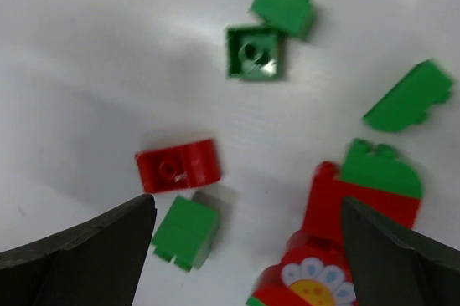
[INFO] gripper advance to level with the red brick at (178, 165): 2.6 inches
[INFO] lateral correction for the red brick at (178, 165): 2.0 inches to the left
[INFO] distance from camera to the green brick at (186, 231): 8.7 inches
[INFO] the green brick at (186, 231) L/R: Left
